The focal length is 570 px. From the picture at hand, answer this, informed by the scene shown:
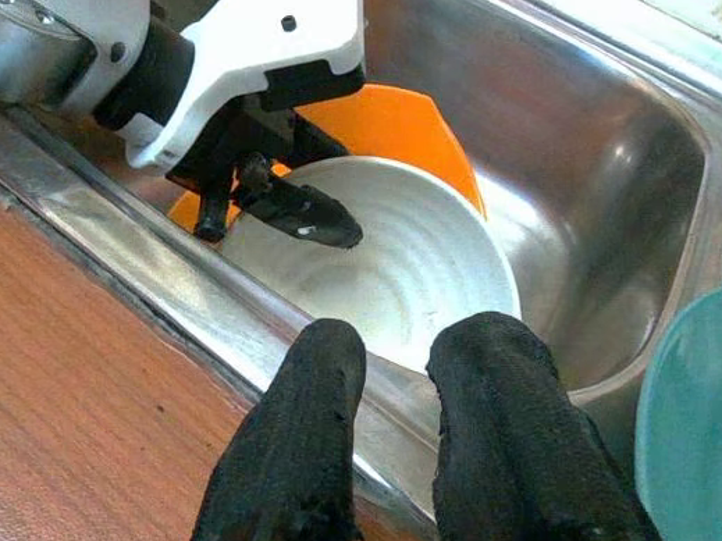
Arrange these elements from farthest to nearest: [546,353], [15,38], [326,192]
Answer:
[326,192], [15,38], [546,353]

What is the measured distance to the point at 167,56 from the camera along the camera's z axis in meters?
0.215

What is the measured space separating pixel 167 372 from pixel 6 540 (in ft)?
0.170

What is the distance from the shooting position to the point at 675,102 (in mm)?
398

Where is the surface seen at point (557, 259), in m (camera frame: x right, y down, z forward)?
(0.154, -0.009, 0.444)

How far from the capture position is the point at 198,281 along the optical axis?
0.173 metres

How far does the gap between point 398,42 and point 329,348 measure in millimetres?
460

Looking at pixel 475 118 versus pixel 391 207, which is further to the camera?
pixel 475 118

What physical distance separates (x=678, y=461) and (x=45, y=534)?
0.154 metres

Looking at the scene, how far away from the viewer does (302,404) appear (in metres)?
0.073

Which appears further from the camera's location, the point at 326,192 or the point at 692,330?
the point at 326,192

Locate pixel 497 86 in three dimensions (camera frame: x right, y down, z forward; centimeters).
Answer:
(11.4, -15.5, 47.6)

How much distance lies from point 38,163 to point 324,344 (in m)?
0.154

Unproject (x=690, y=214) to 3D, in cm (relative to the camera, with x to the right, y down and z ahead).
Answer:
(17.7, -3.0, 30.2)

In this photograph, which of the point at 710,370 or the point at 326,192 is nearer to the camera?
the point at 710,370

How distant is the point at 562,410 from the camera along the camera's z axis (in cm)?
6.9

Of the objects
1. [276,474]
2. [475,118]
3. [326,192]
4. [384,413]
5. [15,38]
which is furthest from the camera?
[475,118]

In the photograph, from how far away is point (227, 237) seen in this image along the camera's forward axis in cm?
27.1

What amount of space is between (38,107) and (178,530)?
176mm

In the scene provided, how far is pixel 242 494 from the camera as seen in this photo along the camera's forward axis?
0.063 metres

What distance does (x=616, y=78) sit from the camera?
421mm

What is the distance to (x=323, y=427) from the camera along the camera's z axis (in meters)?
0.070

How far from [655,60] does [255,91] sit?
0.374 meters
